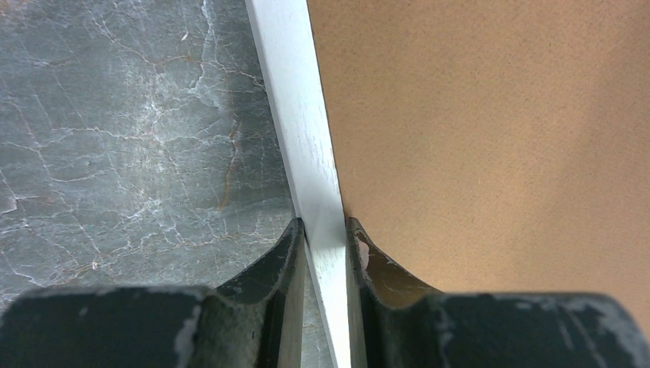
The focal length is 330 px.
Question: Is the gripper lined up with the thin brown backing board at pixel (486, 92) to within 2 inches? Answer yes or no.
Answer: no

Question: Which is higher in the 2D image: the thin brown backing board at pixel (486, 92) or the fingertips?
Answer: the thin brown backing board at pixel (486, 92)

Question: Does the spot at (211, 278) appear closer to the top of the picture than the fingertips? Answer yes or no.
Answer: no

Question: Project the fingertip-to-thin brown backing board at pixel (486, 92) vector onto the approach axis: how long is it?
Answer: 1.9 inches

